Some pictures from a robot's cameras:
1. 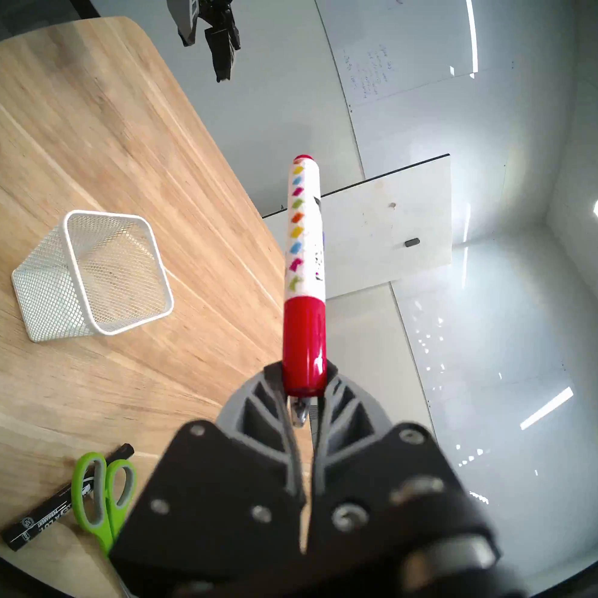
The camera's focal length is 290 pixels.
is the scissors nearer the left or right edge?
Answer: left
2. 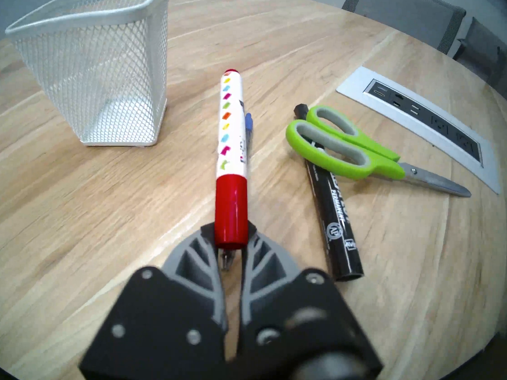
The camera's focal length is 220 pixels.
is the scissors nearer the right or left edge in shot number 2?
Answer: right
